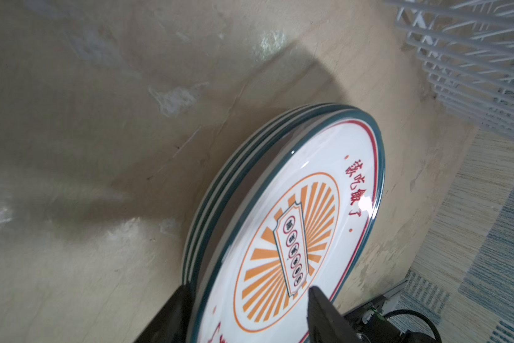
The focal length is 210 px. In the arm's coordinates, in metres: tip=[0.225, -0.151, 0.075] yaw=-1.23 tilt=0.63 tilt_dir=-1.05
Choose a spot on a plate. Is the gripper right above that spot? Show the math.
Plate: at (305, 212)
Spot straight below the gripper: (199, 232)
Offset right in the picture: about 0.071 m
Offset up in the picture: about 0.006 m
Picture right, in the arm's axes = (cos(yaw), sin(yaw)) = (cos(-1.23), sin(-1.23)) = (0.334, -0.942)
Picture up, in the arm's axes = (-sin(yaw), cos(yaw)) = (0.942, 0.334)
Move = offset right * picture right + offset up * picture up = 0.071 * (0.334, -0.942) + 0.006 * (0.942, 0.334) = (0.029, -0.065) m
Target = tip + move = (0.225, -0.151) + (0.029, -0.065) = (0.254, -0.216) m
Length of the move = sqrt(0.029^2 + (-0.065)^2) = 0.071 m
Lined up (within 0.02 m)? 0.071 >= 0.02, so no
